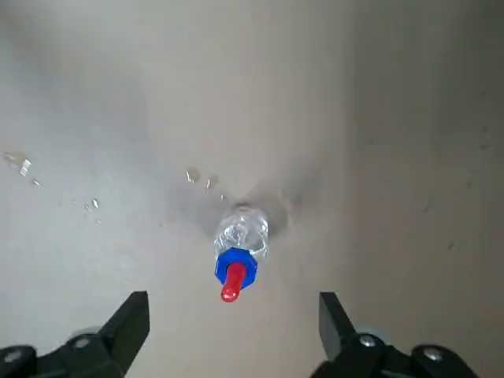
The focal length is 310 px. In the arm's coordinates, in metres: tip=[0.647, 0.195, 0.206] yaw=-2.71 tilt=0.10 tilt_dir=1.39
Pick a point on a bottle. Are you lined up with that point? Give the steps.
Bottle: at (240, 243)
Going straight down, the gripper lands at: (256, 203)
Gap right in the image ≈ -0.009 m
Gap up in the image ≈ -0.015 m
Image right, in the arm's axes = (cos(yaw), sin(yaw)) = (cos(-2.71), sin(-2.71)) = (-0.908, -0.418)
Image up, in the arm's axes = (-sin(yaw), cos(yaw)) = (0.418, -0.908)
Move = gap right · image right + gap up · image up = -0.009 · (-0.908, -0.418) + (-0.015) · (0.418, -0.908) = (0.002, 0.017) m
New position = tip + move = (0.647, 0.195) + (0.002, 0.017) = (0.649, 0.212) m
Length of the move = √(0.002² + 0.017²) = 0.017 m
Lined up (within 0.02 m)? 0.017 < 0.02, so yes
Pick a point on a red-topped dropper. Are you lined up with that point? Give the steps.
Red-topped dropper: at (237, 271)
Going straight down, the gripper lands at: (256, 203)
Gap right in the image ≈ -0.009 m
Gap up in the image ≈ -0.027 m
Image right, in the arm's axes = (cos(yaw), sin(yaw)) = (cos(-2.71), sin(-2.71)) = (-0.908, -0.418)
Image up, in the arm's axes = (-sin(yaw), cos(yaw)) = (0.418, -0.908)
Move = gap right · image right + gap up · image up = -0.009 · (-0.908, -0.418) + (-0.027) · (0.418, -0.908) = (-0.003, 0.028) m
New position = tip + move = (0.647, 0.195) + (-0.003, 0.028) = (0.644, 0.223) m
Length of the move = √((-0.003)² + 0.028²) = 0.028 m
Lined up (within 0.02 m)? 0.028 ≥ 0.02, so no
